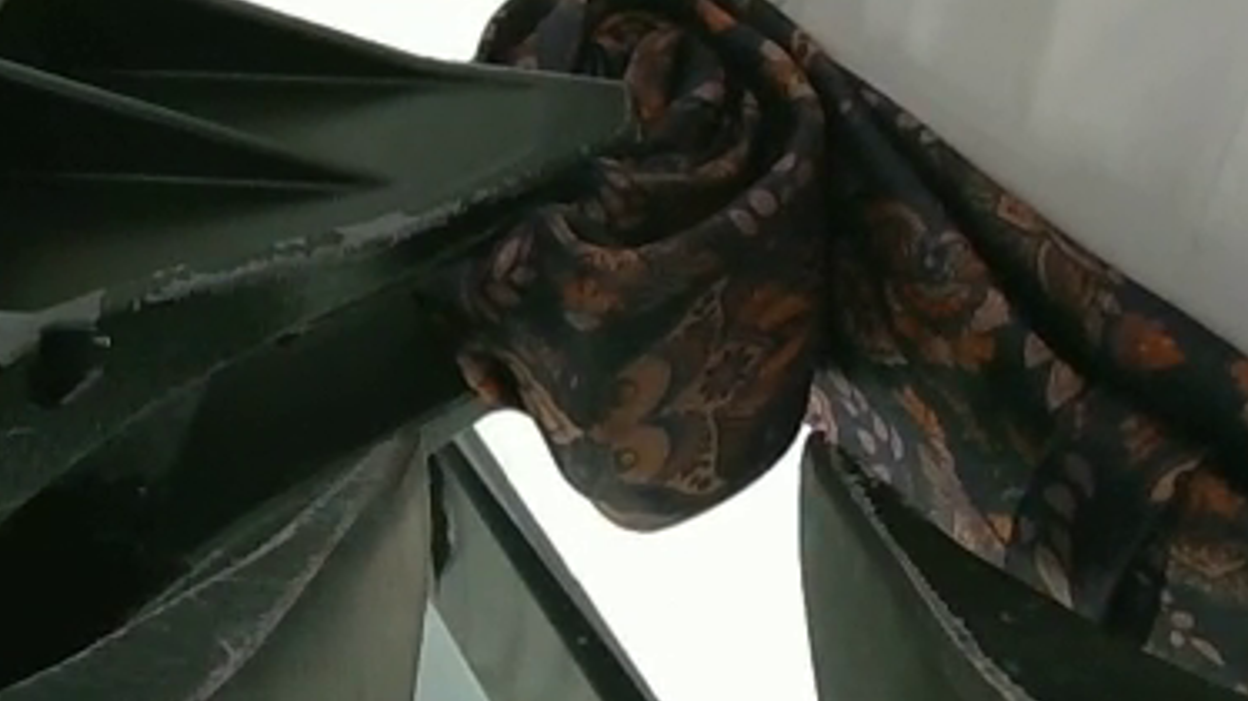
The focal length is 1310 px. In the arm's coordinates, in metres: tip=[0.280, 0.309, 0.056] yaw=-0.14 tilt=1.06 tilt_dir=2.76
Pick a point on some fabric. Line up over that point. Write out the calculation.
Fabric: pixel (789, 258)
Going straight down, the gripper lands at: (751, 410)
Gap right in the picture ≈ -0.007 m (measured in the arm's xy plane; from this camera angle, the point appears right of the landing spot)
Gap up in the picture ≈ 0.015 m
Picture right, in the arm's axes = (cos(yaw), sin(yaw)) = (cos(-0.14), sin(-0.14)) = (0.990, -0.140)
Picture up, in the arm's axes = (-sin(yaw), cos(yaw)) = (0.140, 0.990)
Move = gap right · picture right + gap up · picture up = -0.007 · (0.990, -0.140) + 0.015 · (0.140, 0.990) = (-0.005, 0.016) m
Target = tip + move = (0.280, 0.309) + (-0.005, 0.016) = (0.275, 0.325) m
Distance to move = √((-0.005)² + 0.016²) = 0.017 m
Already lined up (within 0.02 m)? 0.017 < 0.02, so yes
